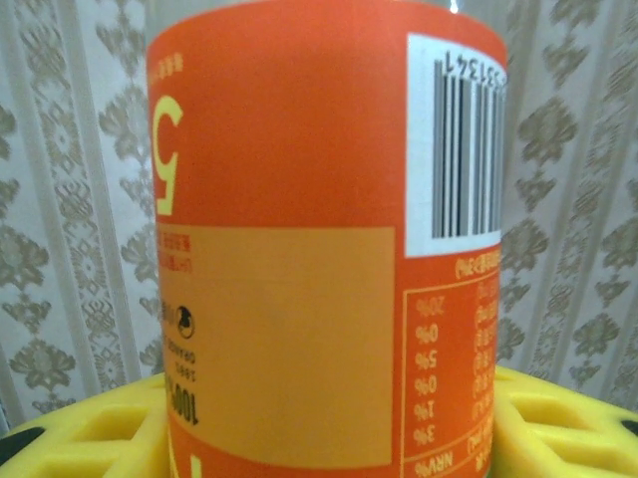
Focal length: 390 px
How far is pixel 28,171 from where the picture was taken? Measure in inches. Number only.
14.6
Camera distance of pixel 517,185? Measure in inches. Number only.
17.2
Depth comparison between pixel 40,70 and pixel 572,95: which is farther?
pixel 572,95
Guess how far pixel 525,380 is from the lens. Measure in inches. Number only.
3.2
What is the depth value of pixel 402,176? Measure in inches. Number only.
2.0
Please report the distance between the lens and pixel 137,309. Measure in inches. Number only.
17.2
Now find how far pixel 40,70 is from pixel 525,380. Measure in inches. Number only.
17.1
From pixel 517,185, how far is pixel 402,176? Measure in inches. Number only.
17.4
